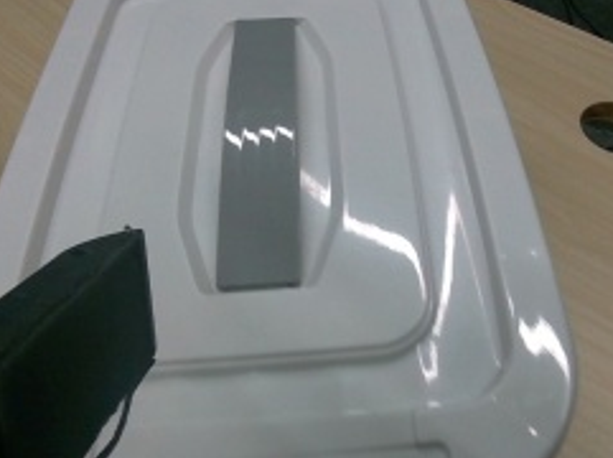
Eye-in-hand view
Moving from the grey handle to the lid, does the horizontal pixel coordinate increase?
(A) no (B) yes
A
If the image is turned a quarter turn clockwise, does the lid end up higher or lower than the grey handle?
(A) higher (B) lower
A
